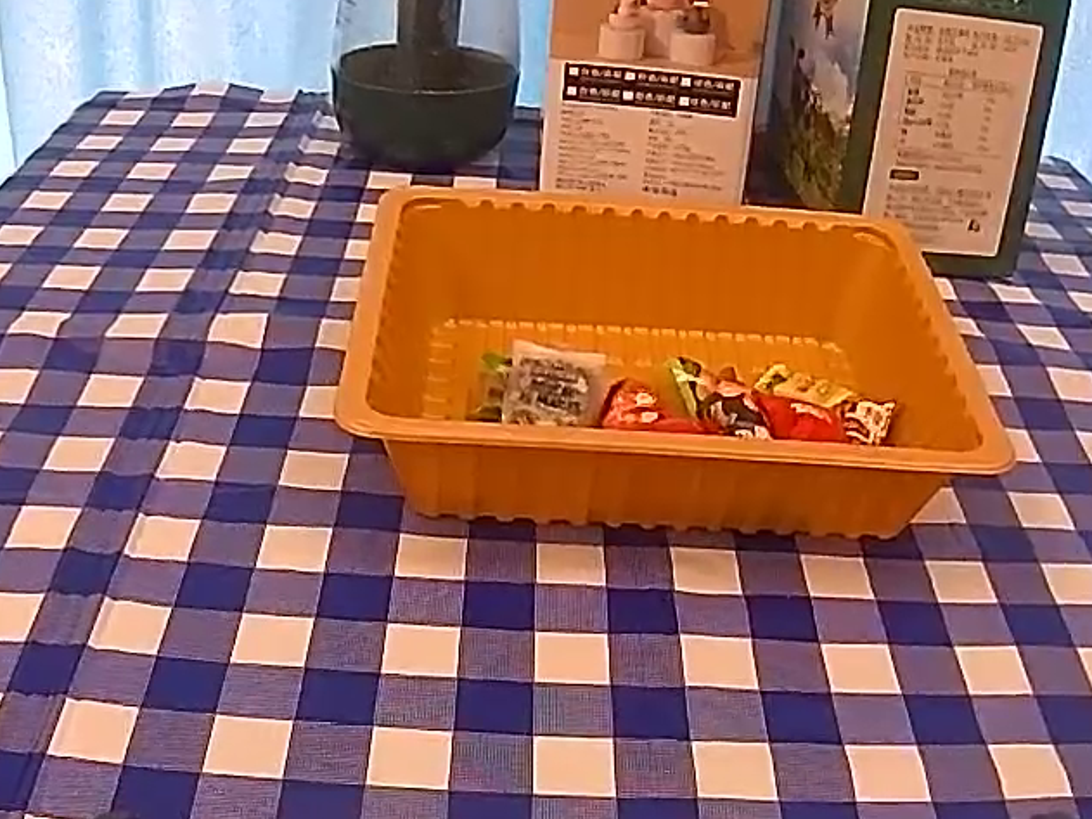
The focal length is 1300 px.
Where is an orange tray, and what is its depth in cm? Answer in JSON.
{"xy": [635, 279], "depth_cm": 66.5}
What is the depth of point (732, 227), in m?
0.65
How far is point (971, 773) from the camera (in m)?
0.45
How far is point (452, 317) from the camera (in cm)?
66.8
